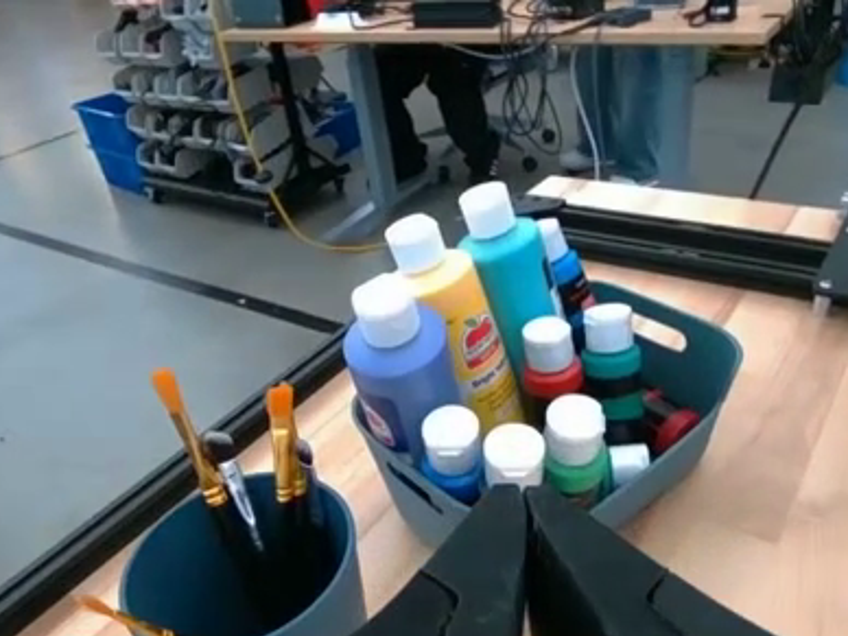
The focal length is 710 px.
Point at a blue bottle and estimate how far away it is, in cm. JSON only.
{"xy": [394, 342], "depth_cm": 32.6}
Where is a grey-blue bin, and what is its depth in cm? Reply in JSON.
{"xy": [689, 372], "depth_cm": 43.1}
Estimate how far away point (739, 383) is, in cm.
50.1
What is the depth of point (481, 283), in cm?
39.7
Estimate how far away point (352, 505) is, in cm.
44.9
